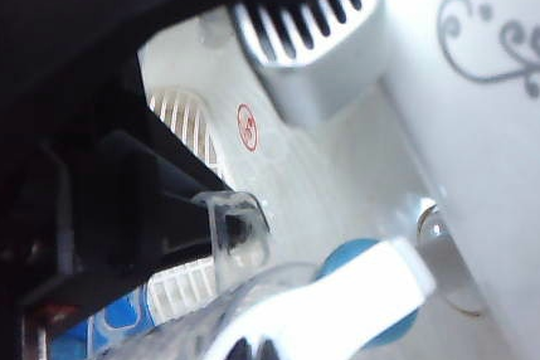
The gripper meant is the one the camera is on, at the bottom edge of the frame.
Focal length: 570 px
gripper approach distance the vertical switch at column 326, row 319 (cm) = 1.0
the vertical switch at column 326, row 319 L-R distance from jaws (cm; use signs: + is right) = +1.3
